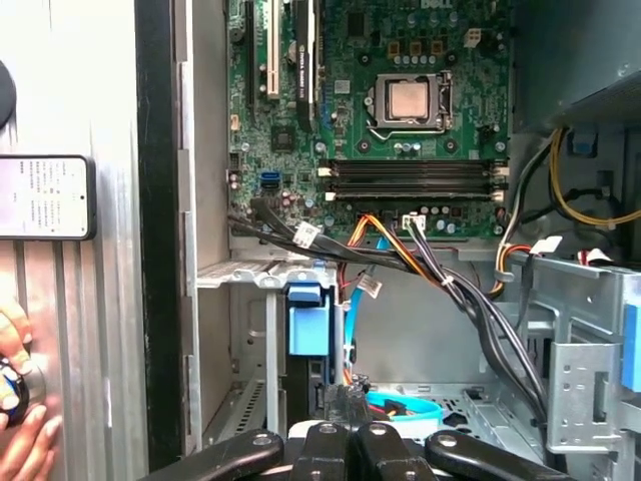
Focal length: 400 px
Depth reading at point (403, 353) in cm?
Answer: Its depth is about 37.9 cm.
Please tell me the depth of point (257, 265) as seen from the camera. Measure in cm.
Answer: Approximately 30.6 cm.
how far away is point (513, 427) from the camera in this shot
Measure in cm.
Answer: I'd estimate 31.8 cm.
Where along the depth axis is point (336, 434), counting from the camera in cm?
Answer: Looks like 11.4 cm.
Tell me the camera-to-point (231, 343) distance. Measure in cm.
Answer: The depth is 37.5 cm.
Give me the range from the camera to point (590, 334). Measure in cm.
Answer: I'd estimate 23.4 cm.
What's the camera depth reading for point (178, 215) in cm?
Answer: It's about 20.2 cm away.
